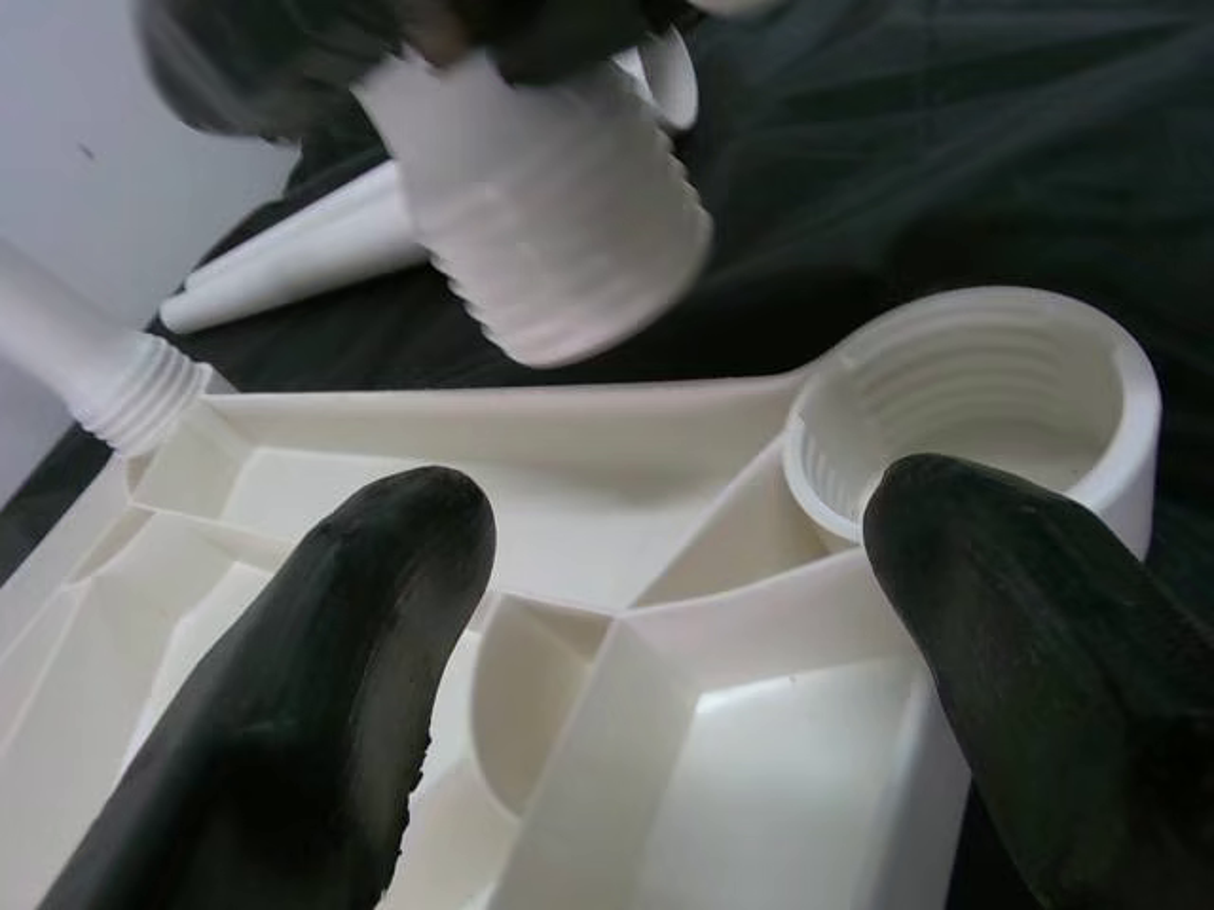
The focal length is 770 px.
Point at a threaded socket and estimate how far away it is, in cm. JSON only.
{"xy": [979, 427], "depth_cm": 13.2}
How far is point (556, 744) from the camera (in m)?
0.121
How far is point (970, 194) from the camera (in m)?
0.185
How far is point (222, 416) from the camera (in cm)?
28.2
